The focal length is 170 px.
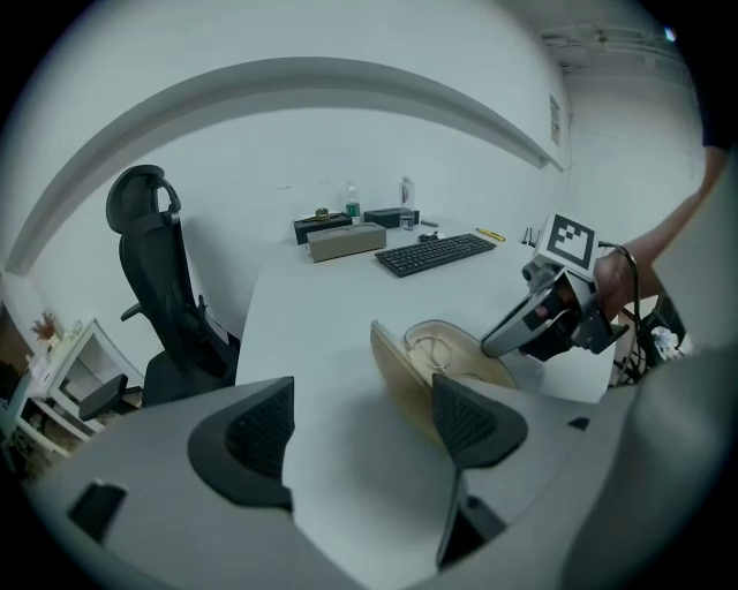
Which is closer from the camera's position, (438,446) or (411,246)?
(438,446)

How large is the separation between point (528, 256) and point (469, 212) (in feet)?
2.563

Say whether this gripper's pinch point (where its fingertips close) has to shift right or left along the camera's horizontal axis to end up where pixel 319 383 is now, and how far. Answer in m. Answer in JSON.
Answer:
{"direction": "left", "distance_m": 0.072}

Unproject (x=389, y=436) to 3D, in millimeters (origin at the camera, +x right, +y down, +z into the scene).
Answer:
(21, 149, 153)

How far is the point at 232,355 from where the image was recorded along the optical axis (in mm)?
551

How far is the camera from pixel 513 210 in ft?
4.324

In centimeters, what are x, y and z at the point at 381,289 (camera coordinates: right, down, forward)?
(2.5, -1.1, 37.4)

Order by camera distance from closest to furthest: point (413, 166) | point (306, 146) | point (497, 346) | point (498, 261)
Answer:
point (497, 346)
point (498, 261)
point (306, 146)
point (413, 166)

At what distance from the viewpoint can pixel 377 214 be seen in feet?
2.490

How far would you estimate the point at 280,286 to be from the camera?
411mm

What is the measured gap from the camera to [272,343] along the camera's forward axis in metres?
0.262

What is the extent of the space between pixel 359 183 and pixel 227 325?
1023 mm

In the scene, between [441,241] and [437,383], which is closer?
[437,383]

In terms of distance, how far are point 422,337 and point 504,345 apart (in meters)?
0.110

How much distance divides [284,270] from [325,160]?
54.7cm

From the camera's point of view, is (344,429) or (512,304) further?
(512,304)

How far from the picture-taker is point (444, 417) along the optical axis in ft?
0.234

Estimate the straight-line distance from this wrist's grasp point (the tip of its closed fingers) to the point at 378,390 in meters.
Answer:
0.109

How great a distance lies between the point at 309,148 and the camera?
59.0 centimetres

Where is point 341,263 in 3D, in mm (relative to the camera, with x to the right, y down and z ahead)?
(-79, -91, 494)

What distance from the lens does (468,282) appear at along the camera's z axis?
0.380m

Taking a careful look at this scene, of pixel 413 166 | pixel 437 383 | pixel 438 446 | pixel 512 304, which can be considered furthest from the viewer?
pixel 413 166

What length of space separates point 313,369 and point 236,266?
2.537ft

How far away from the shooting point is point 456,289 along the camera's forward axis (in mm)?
361

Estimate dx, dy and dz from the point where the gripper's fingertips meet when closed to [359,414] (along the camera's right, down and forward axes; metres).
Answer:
(-0.020, 0.082, 0.065)

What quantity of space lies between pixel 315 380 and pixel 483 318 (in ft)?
0.973

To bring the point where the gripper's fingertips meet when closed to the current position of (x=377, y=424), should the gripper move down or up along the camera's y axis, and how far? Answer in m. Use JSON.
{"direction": "down", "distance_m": 0.089}
